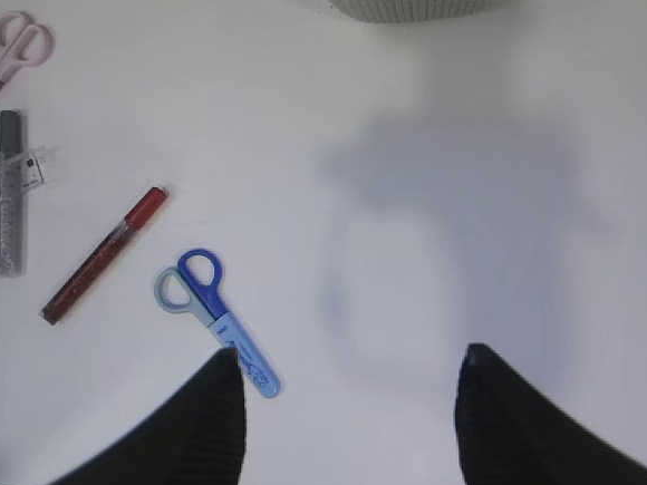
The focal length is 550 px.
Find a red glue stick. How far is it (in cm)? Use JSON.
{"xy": [103, 254], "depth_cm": 40.9}
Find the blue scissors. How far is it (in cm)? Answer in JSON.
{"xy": [211, 318], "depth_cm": 39.7}
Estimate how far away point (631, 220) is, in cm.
36.5
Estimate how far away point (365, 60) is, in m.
0.401
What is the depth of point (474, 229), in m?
0.380
